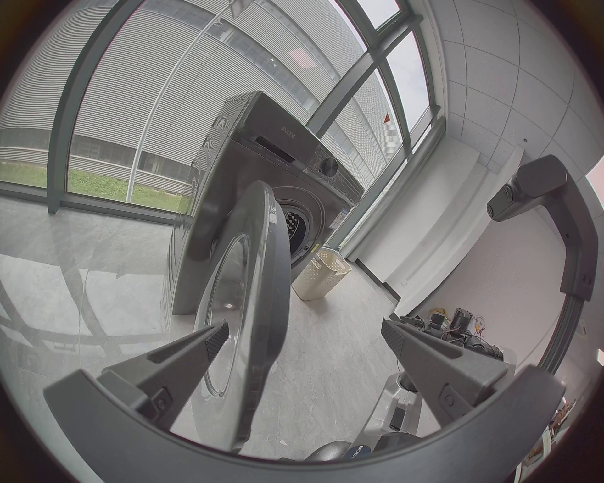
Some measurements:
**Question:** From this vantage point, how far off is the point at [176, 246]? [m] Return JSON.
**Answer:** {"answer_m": 0.53}

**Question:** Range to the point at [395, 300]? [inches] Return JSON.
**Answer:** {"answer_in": 98}

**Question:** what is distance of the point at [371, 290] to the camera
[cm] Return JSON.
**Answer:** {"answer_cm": 220}

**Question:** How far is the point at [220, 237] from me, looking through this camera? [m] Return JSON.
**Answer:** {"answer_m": 0.41}

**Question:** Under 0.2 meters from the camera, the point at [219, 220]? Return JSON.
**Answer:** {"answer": false}

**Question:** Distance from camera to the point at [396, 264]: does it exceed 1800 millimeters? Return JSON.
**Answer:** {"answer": true}

